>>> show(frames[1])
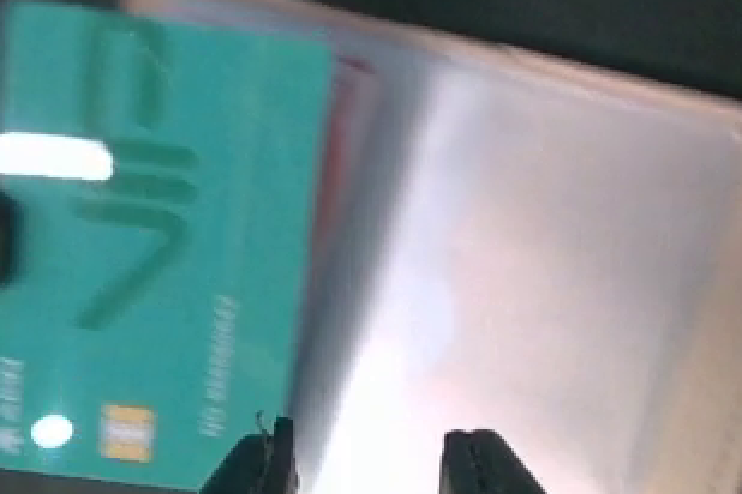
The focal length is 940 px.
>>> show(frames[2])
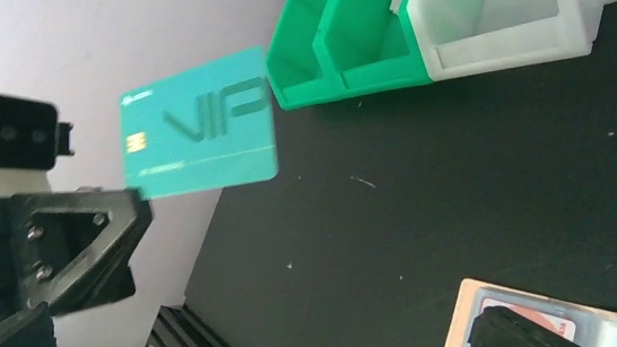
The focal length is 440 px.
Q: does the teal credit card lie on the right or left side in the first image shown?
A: left
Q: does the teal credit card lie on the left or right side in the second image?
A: left
